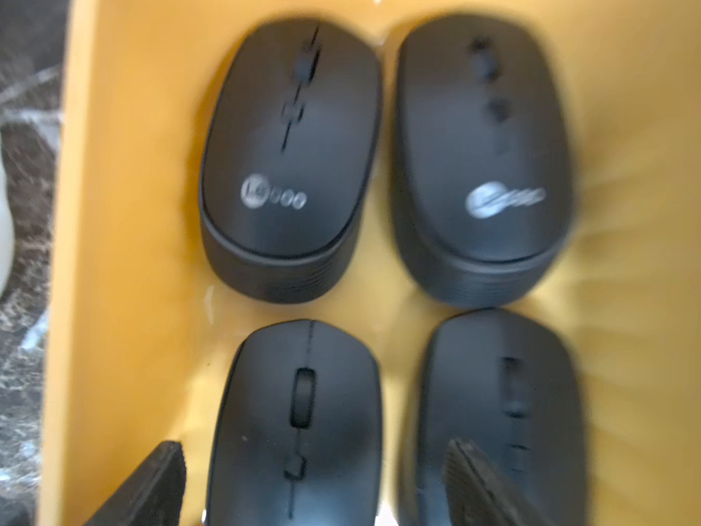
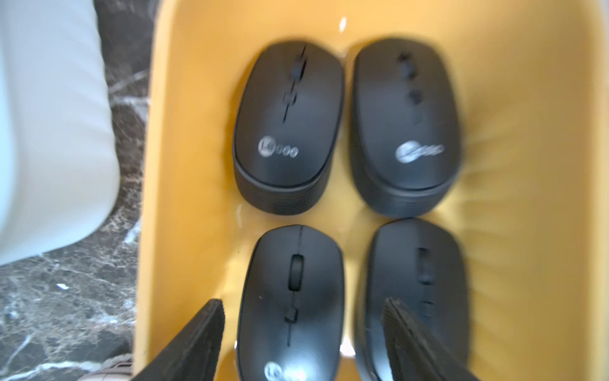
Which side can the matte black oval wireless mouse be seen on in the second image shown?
right
